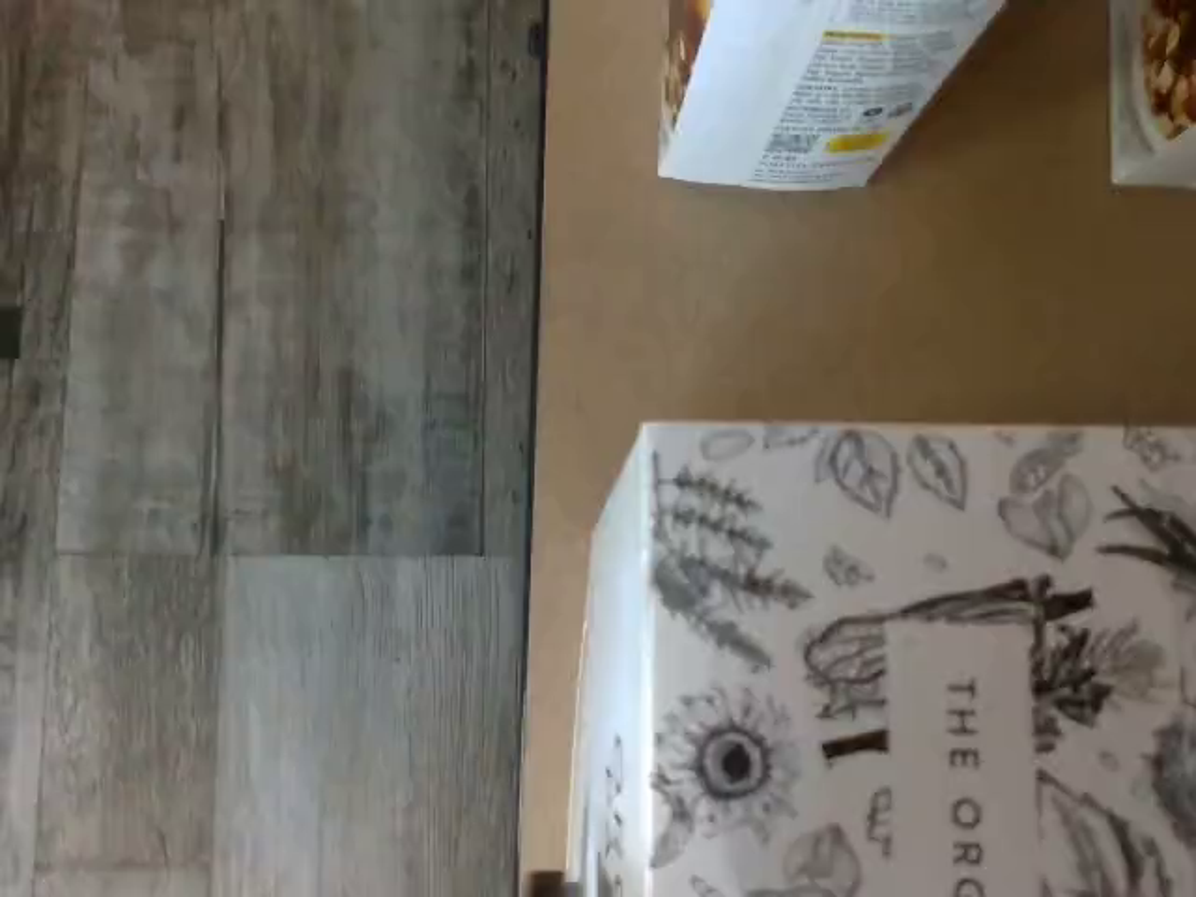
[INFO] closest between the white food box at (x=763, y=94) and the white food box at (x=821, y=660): The white food box at (x=821, y=660).
